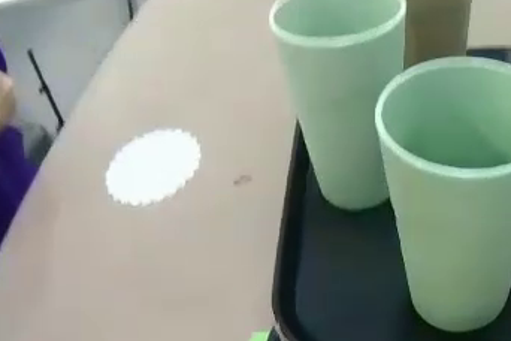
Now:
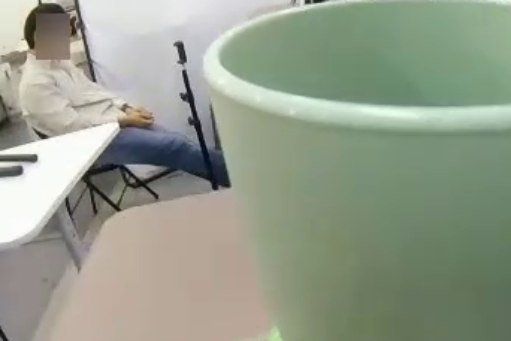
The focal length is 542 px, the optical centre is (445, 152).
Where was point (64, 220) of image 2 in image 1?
out of view
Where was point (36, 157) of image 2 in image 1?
out of view
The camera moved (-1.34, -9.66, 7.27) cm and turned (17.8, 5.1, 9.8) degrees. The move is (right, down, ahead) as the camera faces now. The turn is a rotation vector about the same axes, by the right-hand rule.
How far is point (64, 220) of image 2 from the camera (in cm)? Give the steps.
Same point in image 1: out of view, so can't triangulate
Estimated depth ≈ 102.2 cm
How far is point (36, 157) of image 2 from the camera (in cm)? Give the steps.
Same point in image 1: out of view, so can't triangulate
Estimated depth ≈ 106.7 cm
